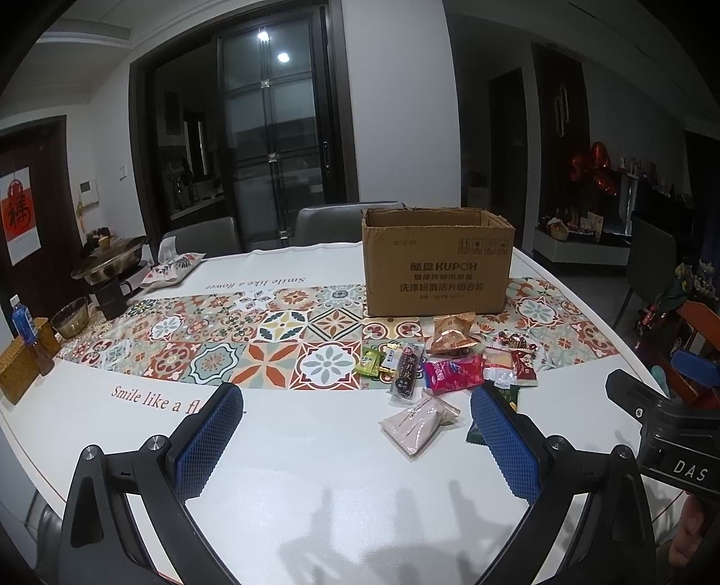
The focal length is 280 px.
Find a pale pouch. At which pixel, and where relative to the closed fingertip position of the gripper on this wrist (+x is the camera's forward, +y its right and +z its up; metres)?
(417, 425), offset (0.114, 0.059, -0.080)

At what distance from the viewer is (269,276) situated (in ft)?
2.136

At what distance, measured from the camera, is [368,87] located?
44.66 inches

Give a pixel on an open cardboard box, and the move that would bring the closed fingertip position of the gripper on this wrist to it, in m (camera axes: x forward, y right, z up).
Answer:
(436, 265), offset (0.259, 0.116, 0.094)

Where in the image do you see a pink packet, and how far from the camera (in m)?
(451, 372), 0.299 m

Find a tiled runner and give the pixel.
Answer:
[225, 333]

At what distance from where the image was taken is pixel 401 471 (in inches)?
8.76

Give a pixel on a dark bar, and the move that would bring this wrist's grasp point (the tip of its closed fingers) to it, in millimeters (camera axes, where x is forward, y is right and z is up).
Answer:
(407,374), offset (180, 58, -45)

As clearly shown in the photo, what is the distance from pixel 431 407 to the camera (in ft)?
0.828

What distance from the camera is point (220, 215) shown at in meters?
2.541

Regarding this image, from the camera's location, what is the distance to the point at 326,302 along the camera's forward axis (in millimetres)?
512

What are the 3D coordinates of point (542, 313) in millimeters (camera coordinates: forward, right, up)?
(415, 331, -13)

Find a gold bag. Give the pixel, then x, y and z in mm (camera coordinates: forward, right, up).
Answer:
(452,333), at (344, 124, -35)

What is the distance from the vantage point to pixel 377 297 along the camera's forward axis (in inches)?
16.80

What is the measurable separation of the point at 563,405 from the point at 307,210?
85.1cm

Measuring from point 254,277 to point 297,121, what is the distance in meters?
1.216

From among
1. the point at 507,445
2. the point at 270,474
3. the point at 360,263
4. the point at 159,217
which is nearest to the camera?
the point at 507,445

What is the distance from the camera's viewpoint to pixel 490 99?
8.097 ft

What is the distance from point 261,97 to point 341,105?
52.5 centimetres

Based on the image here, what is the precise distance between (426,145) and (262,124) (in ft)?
3.174

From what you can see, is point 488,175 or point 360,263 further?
point 488,175

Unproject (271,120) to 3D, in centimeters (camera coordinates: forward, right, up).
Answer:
(132.0, -50.9, 110.3)

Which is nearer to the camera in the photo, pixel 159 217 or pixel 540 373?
pixel 540 373
